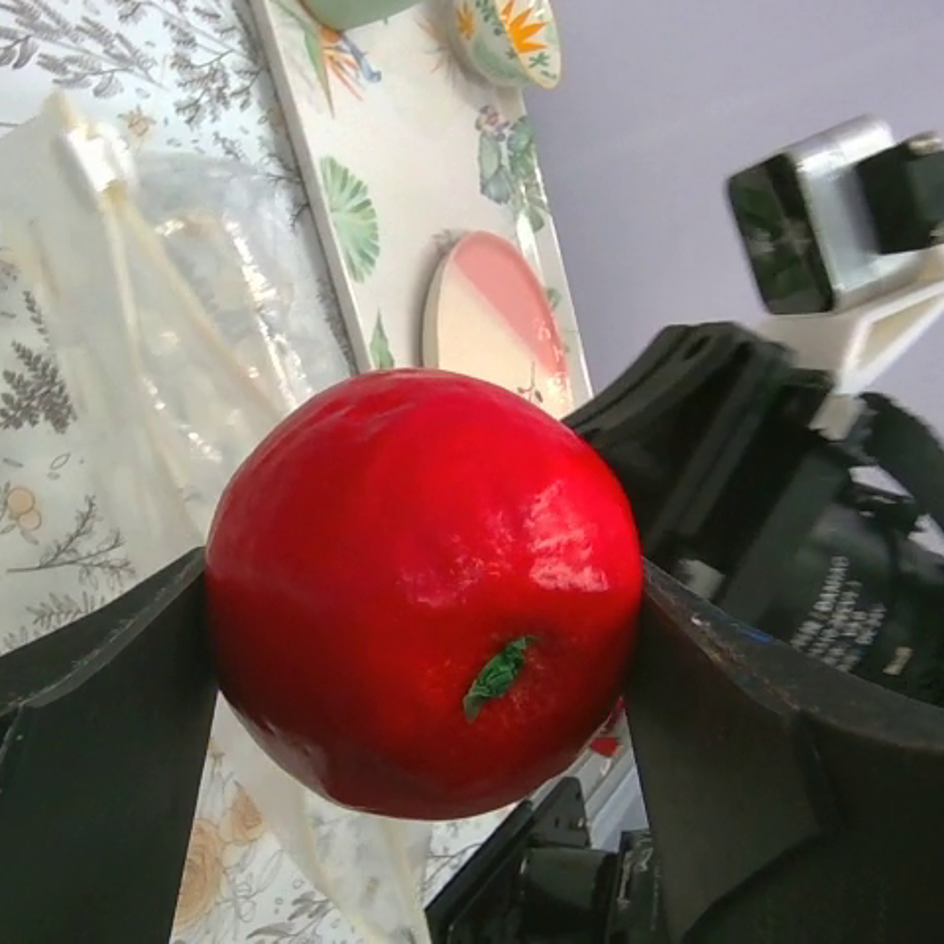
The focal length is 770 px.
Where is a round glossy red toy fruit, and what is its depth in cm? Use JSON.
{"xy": [427, 569], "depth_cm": 10.3}
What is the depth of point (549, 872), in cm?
50.3
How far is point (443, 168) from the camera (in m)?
0.543
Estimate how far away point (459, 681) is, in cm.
10.5
